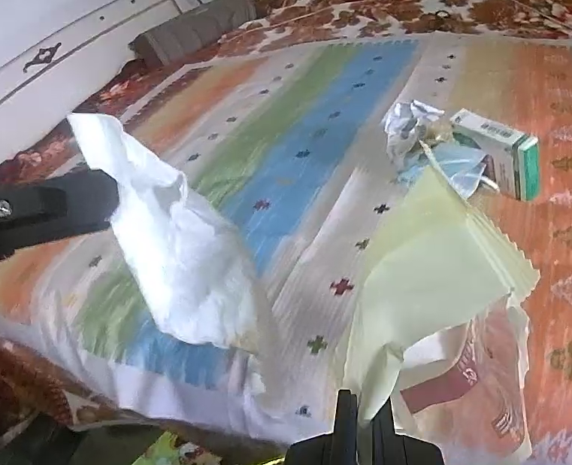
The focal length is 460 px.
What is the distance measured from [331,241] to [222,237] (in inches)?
12.43

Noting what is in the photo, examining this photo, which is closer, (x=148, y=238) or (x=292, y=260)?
(x=148, y=238)

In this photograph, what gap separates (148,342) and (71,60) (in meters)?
1.19

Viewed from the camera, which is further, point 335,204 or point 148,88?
point 148,88

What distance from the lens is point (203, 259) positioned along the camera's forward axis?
14.0 centimetres

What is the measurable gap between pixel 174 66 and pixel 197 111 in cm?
47.1

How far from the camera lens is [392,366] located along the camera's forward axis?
107 mm

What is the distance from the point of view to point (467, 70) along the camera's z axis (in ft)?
2.33

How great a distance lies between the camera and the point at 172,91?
107.8cm

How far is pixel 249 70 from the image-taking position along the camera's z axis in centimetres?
101.1

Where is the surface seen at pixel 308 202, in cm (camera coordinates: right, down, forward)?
(2.5, -3.4, 52.2)

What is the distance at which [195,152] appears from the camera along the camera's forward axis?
28.73 inches

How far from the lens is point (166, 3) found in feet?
5.03

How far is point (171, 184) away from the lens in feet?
0.45

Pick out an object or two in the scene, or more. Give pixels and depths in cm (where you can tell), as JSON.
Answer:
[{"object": "pale yellow sheet", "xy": [425, 253], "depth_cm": 10.5}, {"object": "blue face mask", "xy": [457, 166]}]

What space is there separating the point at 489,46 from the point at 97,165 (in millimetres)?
850

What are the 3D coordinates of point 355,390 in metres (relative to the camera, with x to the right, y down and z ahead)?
(0.017, 0.040, 0.113)

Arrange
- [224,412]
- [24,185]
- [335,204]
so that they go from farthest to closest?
[335,204] → [224,412] → [24,185]
